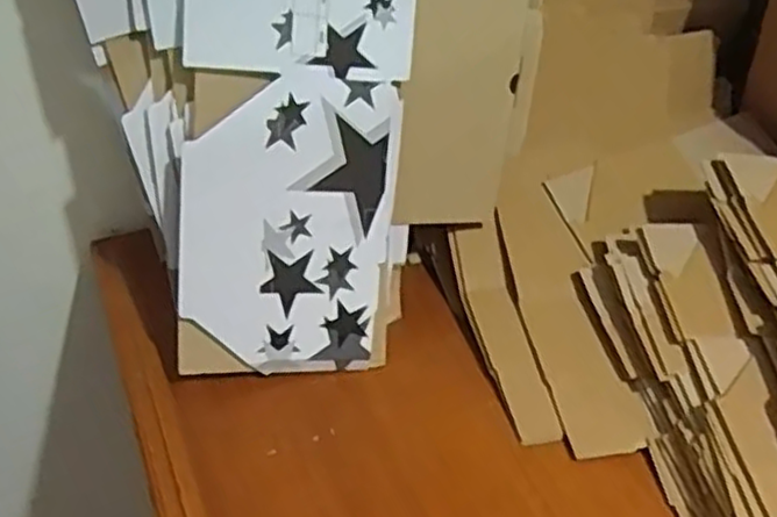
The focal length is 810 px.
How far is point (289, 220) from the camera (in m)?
0.756
